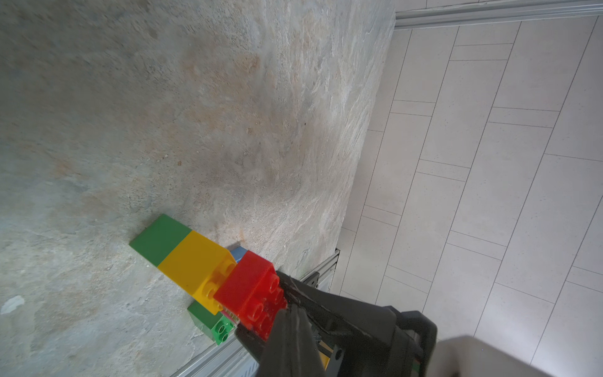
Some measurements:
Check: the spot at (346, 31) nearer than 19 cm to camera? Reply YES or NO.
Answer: NO
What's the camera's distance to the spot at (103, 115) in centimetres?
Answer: 12.2
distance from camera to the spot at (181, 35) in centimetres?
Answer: 14.5
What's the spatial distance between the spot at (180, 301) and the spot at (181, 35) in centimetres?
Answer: 21.2
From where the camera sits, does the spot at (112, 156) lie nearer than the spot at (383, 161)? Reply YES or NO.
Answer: YES
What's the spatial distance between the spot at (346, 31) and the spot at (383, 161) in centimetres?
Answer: 41.4
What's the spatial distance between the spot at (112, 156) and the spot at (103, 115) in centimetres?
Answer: 2.2
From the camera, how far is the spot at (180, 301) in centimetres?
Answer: 20.6
